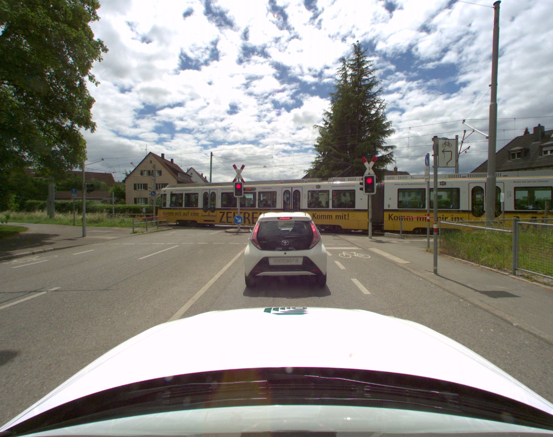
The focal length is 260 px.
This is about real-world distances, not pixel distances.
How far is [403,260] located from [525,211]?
10.8 m

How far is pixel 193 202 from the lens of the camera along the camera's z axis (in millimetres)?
22365

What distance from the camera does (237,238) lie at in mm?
13684

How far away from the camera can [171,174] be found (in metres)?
54.3

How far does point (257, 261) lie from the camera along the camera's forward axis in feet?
16.6

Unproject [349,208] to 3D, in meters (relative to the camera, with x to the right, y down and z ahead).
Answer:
(4.70, -0.62, 16.89)

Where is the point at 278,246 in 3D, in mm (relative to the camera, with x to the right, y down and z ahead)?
(45, 516, 5084)

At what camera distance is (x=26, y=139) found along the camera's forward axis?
413 inches

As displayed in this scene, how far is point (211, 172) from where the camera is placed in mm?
40464

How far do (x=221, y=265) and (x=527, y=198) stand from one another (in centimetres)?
1807

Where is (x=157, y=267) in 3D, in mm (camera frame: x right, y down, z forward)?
(-3141, 1261, 7145)

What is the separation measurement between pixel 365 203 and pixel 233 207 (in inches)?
389

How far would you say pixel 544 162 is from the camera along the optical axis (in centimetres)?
2885

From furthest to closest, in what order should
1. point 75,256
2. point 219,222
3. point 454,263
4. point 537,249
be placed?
point 219,222, point 75,256, point 537,249, point 454,263

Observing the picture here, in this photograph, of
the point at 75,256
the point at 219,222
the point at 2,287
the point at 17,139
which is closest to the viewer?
the point at 2,287

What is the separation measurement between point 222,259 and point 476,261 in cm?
693

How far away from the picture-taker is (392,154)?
24237 millimetres

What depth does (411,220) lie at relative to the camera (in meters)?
15.5

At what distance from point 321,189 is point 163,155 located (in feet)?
170

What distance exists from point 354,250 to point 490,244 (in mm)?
3964

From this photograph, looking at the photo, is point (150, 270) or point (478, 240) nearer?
point (150, 270)

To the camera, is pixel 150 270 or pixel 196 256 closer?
pixel 150 270

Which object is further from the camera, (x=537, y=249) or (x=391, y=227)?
(x=391, y=227)
